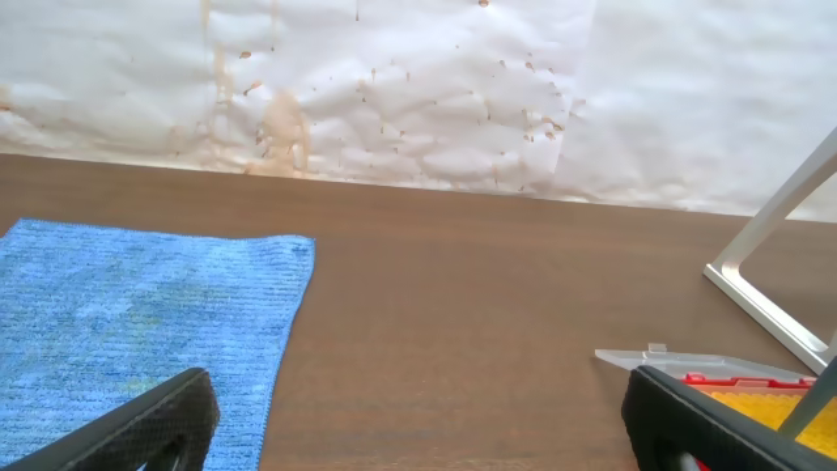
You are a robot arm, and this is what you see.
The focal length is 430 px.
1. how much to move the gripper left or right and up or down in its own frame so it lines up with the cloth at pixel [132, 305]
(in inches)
9.4 inches left and 5.1 inches down
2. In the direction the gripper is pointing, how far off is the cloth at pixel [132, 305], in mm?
196 millimetres
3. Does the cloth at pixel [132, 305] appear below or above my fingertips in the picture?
above
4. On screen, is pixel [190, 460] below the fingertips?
yes
